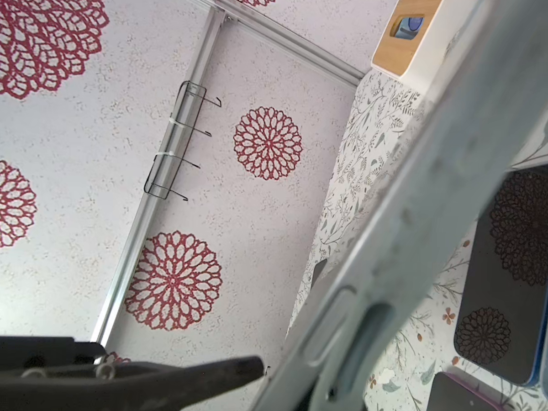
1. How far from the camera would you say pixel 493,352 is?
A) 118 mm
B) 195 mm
B
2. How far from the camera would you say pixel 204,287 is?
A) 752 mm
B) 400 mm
A
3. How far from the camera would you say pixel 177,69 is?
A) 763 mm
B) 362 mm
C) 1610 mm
A
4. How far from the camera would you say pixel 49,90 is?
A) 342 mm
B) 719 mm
B
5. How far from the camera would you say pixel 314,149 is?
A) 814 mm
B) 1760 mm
A
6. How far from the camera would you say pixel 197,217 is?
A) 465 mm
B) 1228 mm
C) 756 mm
C
